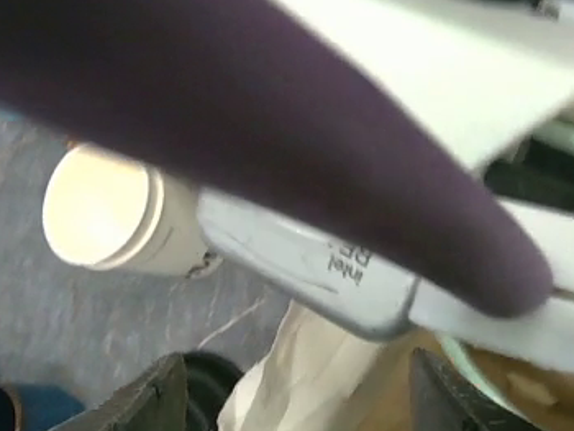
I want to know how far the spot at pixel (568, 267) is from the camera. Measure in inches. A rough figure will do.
3

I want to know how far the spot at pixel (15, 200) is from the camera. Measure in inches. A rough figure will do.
26

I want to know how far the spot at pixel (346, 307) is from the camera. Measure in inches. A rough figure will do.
4

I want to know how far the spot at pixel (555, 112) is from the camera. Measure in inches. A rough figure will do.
3

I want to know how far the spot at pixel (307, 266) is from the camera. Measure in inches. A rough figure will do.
4

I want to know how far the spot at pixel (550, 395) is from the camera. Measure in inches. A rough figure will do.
9

